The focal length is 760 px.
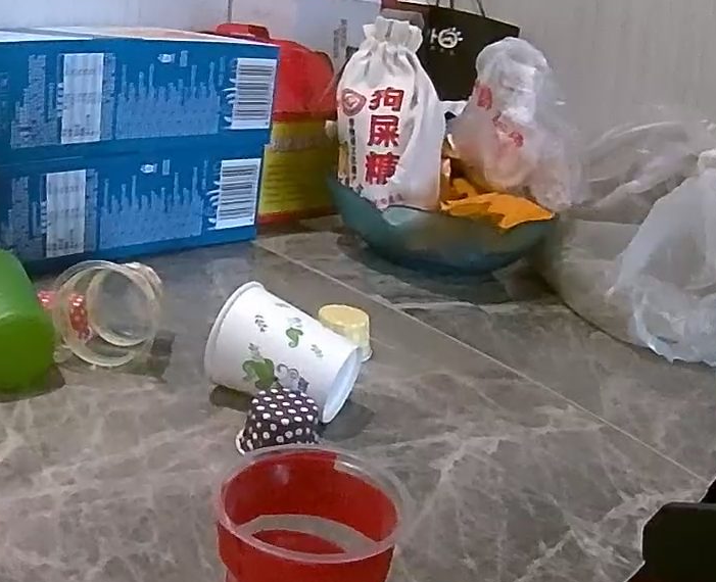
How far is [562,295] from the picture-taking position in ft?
2.461

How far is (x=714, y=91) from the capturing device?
3.085ft

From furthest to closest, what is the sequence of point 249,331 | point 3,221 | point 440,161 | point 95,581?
point 440,161 → point 3,221 → point 249,331 → point 95,581

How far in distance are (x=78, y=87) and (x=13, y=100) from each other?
0.057 metres

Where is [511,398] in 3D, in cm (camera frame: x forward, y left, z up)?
(54.3, -11.2, -7.4)

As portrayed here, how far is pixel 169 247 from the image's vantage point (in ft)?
2.324

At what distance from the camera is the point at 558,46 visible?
3.587 ft

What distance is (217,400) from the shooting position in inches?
18.49

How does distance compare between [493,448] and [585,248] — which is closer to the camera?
[493,448]

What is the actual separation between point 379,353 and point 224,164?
26.5 cm

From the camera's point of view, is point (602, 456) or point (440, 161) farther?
point (440, 161)

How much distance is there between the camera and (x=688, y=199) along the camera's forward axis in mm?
740

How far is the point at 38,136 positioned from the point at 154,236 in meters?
0.158

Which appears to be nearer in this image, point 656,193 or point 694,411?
point 694,411

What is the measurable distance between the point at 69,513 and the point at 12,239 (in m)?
0.327

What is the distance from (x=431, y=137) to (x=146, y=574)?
1.736 ft

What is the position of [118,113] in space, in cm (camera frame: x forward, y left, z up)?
(61.9, 19.6, 15.6)

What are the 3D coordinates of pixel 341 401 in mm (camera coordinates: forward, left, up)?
(473, 10, -69)

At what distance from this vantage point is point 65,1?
80.6 centimetres

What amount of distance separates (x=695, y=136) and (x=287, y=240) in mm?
477

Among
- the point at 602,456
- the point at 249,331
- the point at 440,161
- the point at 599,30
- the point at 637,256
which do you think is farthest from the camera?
the point at 599,30

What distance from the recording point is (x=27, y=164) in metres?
0.574

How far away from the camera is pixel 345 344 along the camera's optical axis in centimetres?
45.6
